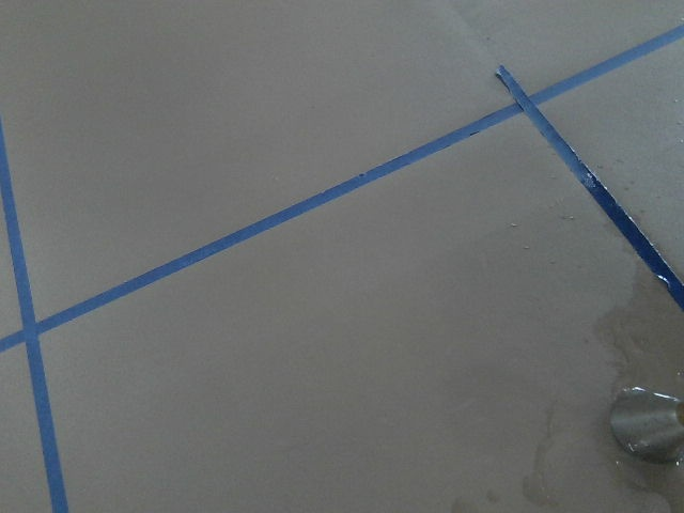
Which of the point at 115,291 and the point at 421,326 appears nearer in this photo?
the point at 421,326

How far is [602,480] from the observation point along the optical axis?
27.3 cm

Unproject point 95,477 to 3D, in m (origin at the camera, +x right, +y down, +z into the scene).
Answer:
(-0.156, 0.138, 0.314)

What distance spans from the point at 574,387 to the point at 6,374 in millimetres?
379

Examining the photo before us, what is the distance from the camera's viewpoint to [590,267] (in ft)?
1.048

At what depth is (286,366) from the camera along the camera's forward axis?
324mm

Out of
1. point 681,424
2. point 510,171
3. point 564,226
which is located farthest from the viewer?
point 510,171

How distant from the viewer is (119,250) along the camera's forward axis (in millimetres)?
376

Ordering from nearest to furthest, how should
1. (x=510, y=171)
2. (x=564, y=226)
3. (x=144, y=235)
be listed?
(x=564, y=226) < (x=510, y=171) < (x=144, y=235)

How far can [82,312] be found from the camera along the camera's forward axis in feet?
1.182

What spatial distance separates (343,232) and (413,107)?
11.8cm

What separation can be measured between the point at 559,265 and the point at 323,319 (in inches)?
6.22

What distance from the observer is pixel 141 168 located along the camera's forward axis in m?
0.403

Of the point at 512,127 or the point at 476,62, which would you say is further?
the point at 476,62

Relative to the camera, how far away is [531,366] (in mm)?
301

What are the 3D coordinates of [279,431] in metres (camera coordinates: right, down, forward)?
(-0.039, 0.107, 0.309)

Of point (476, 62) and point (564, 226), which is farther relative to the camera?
point (476, 62)

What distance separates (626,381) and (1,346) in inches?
16.51

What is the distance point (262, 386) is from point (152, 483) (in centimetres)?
8.8

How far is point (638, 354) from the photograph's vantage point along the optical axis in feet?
0.969

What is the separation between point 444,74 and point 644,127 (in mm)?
151

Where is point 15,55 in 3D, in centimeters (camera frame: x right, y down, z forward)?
(-31.7, -19.8, 47.8)

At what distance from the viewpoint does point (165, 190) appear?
0.391 meters
